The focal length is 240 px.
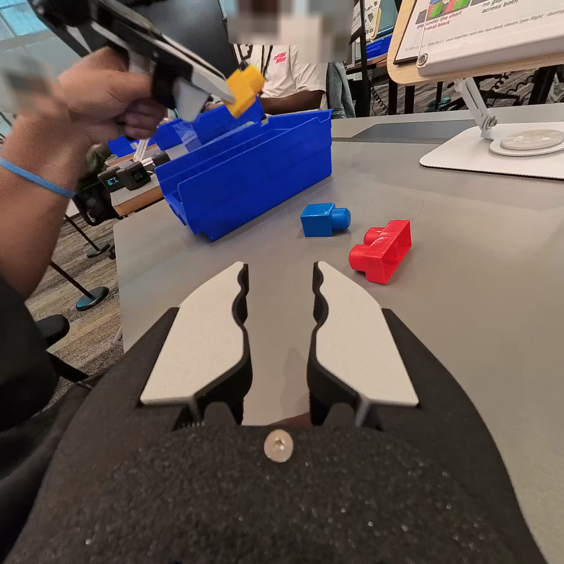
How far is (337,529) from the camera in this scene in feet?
0.128

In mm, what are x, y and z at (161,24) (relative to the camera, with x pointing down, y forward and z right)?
(-3009, 2769, -1411)

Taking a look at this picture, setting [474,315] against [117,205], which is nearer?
[474,315]

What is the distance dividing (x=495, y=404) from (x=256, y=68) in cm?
40.3

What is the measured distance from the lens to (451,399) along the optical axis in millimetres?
62

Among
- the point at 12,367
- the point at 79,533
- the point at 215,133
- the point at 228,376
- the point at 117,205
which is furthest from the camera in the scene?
the point at 215,133

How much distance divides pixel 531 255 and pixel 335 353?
0.239 meters

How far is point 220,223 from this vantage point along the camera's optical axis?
1.237 ft

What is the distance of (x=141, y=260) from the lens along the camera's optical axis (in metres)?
0.417

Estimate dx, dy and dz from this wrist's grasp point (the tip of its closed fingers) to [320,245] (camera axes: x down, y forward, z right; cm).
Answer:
(-3.7, 15.7, 5.0)

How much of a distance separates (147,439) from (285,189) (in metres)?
0.411

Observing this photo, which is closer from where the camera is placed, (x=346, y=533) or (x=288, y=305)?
(x=346, y=533)

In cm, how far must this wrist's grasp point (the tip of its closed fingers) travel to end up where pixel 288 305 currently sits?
10.3

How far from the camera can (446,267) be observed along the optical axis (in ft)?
0.718

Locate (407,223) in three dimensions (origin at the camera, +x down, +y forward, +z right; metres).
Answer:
(-0.057, 0.229, 0.121)

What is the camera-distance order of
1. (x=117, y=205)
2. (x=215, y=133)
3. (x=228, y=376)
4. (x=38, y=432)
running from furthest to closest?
(x=215, y=133) → (x=117, y=205) → (x=38, y=432) → (x=228, y=376)

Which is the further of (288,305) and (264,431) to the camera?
(288,305)

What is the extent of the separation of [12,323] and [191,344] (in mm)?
403

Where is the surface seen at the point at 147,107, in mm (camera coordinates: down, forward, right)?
(-216, 294, -167)

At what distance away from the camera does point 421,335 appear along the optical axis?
179 millimetres

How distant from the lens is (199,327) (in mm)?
83

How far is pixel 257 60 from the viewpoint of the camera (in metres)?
1.200

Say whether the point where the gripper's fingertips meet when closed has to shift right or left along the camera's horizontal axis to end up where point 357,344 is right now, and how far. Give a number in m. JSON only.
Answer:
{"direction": "right", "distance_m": 0.025}

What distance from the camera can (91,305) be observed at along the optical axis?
175.8 cm

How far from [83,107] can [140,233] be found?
11.22 inches

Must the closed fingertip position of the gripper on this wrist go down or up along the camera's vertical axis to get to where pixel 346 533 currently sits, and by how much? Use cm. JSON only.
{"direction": "down", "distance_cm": 5.1}

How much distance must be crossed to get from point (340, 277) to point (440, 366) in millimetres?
52
